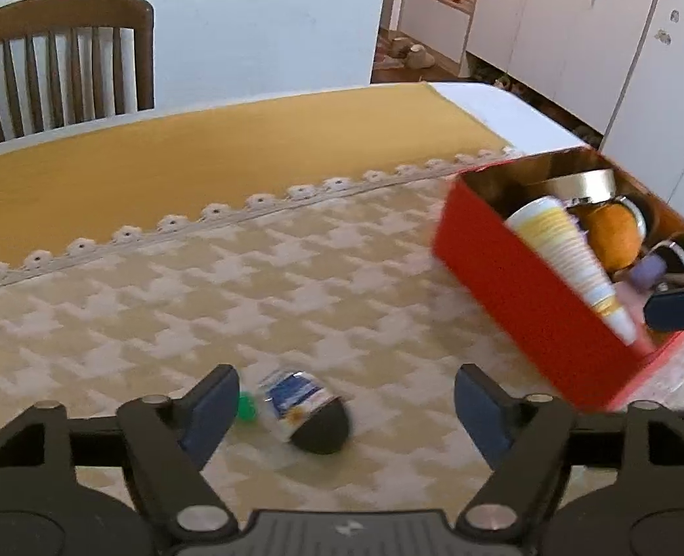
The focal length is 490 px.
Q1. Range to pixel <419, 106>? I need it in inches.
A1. 21.3 inches

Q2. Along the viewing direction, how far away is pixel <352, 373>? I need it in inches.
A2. 11.0 inches

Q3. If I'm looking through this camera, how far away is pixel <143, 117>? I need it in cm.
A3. 45.4 centimeters

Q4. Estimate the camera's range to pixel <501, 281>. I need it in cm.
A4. 30.6 centimeters

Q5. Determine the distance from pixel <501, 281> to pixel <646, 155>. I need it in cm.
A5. 198.2 centimeters

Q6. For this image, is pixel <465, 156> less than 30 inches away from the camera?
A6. yes

